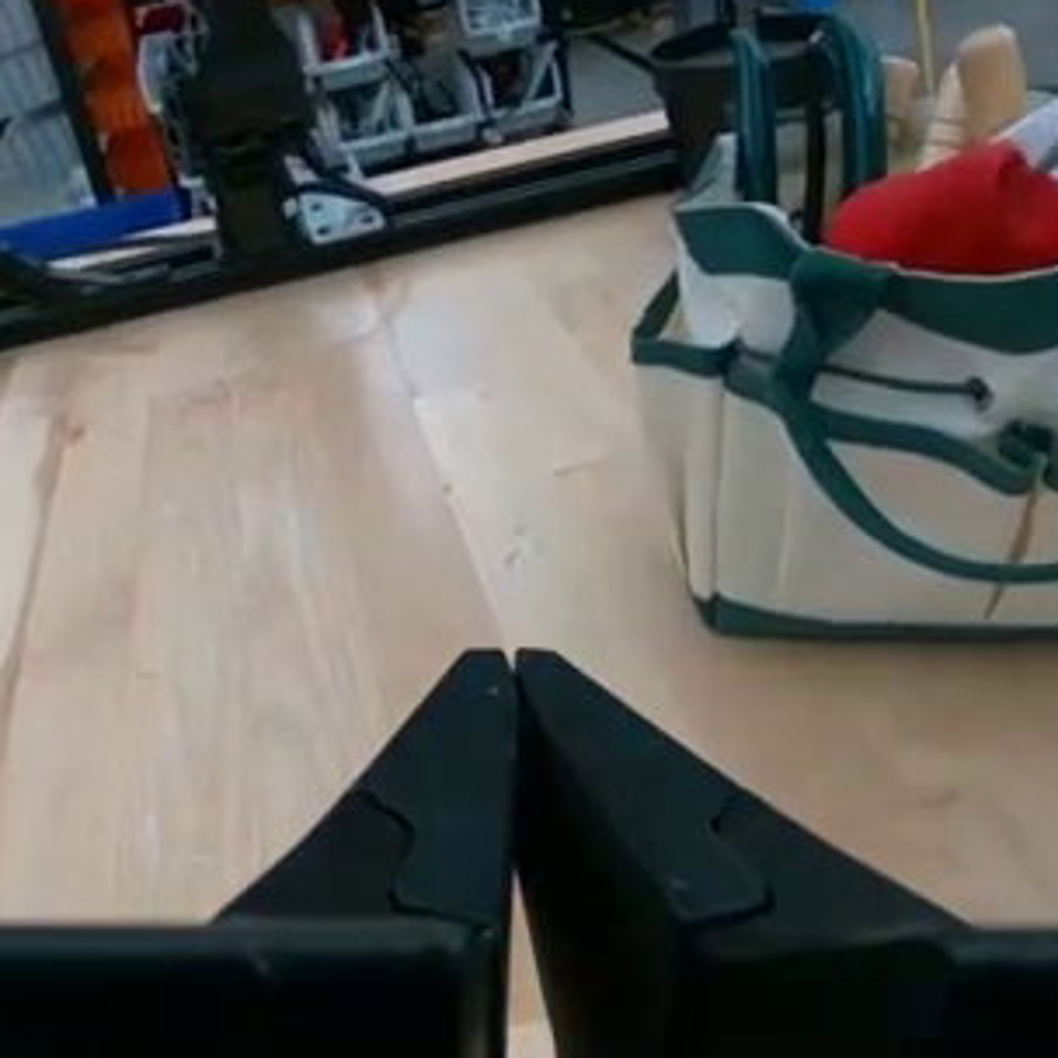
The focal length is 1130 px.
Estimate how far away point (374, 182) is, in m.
0.865
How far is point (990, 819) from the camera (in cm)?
31.0
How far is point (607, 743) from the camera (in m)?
0.082
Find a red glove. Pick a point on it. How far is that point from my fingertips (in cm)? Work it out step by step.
Where the fingertips would meet: pixel (501, 690), depth ≈ 10.9 cm
Red glove: pixel (979, 217), depth ≈ 28.0 cm
Ahead = object depth − fingertip depth = 28.0 − 10.9 = 17.1 cm
Right of the fingertips ≈ 13.7 cm
Down from the fingertips ≈ -8.9 cm
Straight-line distance = √(ahead² + right² + down²) = √(17.1² + 13.7² + (-8.9)²) = 23.6 cm
